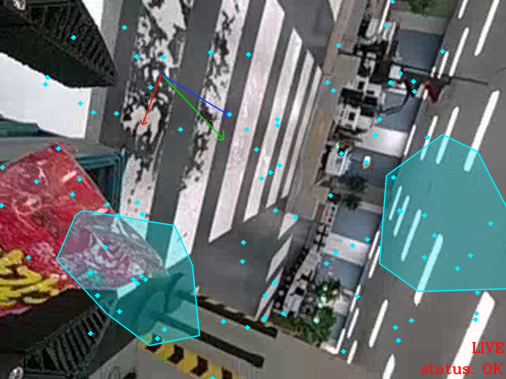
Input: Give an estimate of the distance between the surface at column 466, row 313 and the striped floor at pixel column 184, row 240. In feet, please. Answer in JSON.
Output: {"estimate_ft": 11}
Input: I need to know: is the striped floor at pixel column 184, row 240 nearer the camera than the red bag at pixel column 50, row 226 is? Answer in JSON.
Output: {"estimate": false}
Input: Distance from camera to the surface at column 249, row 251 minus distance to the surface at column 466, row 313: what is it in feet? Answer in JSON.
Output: {"estimate_ft": 3}
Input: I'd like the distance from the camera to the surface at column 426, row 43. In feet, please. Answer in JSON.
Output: {"estimate_ft": 40}
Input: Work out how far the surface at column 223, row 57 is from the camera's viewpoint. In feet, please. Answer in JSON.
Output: {"estimate_ft": 8}
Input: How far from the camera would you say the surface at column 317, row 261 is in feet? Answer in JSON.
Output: {"estimate_ft": 41}
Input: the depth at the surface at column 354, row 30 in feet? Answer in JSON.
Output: {"estimate_ft": 21}
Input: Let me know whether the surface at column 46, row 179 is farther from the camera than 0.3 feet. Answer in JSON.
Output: {"estimate": true}
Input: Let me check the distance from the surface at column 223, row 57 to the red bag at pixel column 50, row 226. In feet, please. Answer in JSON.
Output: {"estimate_ft": 8}
